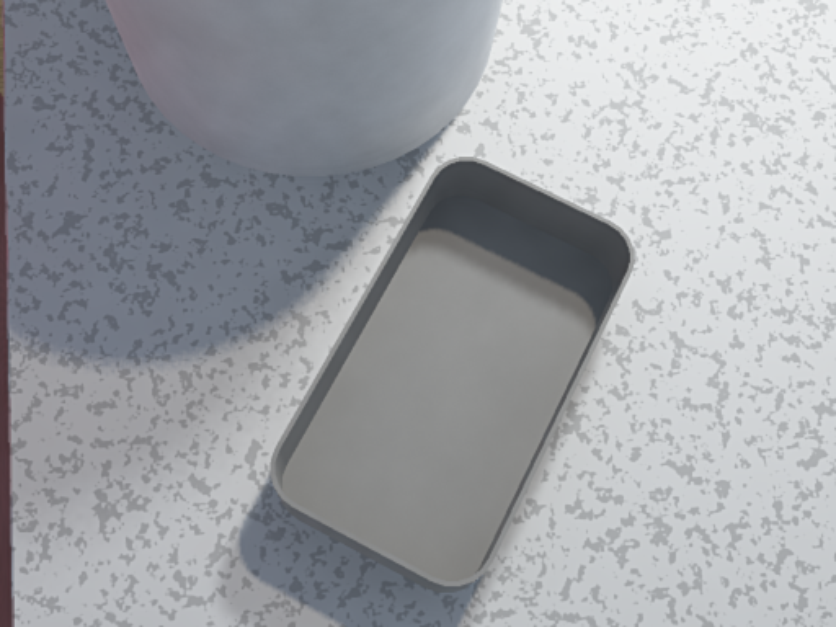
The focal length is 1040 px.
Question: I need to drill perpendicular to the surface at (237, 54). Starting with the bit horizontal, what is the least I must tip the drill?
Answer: 1 degree

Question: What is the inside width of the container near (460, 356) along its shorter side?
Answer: 12.6 cm

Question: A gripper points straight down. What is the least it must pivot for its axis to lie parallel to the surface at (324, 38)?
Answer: 0 degrees

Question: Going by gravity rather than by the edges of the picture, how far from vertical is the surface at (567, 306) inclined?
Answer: 90 degrees

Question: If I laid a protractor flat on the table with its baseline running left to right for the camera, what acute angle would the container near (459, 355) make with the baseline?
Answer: 63 degrees

